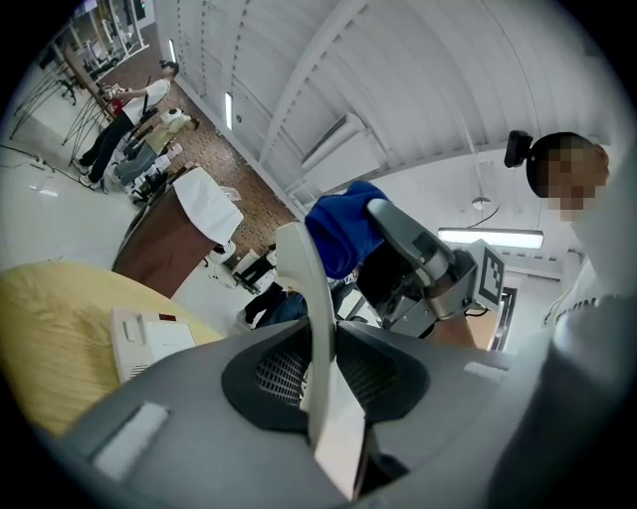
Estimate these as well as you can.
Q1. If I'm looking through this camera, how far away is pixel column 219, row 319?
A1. 1.52 metres

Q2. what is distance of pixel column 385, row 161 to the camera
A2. 1.82 metres

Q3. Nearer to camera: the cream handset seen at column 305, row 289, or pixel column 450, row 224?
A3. The cream handset seen at column 305, row 289

